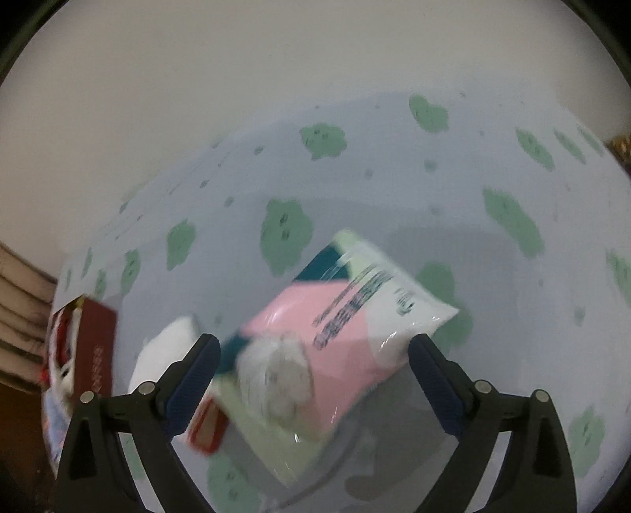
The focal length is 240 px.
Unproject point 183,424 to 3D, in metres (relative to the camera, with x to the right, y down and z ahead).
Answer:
(-0.045, 0.053, 0.061)

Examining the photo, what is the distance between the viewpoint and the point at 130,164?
0.912 ft

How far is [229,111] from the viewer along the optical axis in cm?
25.3

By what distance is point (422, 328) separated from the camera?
0.347 ft

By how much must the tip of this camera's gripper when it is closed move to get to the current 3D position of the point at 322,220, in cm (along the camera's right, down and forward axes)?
(0.6, -7.3, 5.8)

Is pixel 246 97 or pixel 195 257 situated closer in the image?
pixel 195 257

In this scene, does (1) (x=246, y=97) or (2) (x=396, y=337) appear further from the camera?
(1) (x=246, y=97)

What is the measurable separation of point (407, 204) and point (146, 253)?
287mm

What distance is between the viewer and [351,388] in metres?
0.11

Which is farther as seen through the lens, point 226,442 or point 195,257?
point 195,257

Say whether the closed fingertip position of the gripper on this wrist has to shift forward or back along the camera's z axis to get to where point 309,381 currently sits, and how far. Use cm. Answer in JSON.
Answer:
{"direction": "back", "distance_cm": 2.1}

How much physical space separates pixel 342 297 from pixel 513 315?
11.3 centimetres

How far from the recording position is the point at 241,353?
12.2cm

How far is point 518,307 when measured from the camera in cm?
11.4

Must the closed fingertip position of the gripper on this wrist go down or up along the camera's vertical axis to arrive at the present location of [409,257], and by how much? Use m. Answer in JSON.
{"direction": "up", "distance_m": 0.043}

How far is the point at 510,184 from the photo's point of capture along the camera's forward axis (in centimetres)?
15.3

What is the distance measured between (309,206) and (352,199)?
3.6cm

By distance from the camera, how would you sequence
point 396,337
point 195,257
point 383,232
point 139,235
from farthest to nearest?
point 139,235 > point 195,257 > point 383,232 > point 396,337

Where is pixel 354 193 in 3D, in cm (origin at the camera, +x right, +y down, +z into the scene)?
(3.3, -6.1, 19.2)

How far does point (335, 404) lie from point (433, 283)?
93 mm

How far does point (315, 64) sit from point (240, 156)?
0.486 ft

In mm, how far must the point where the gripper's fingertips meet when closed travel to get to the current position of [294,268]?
59

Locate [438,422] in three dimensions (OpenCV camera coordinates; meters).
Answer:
(0.069, 0.087, 0.102)

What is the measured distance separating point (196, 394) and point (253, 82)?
0.31 meters

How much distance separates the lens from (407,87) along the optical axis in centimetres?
23.7

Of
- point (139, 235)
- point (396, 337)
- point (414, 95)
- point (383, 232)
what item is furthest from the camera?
point (139, 235)

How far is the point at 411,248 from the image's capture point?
15.6 centimetres
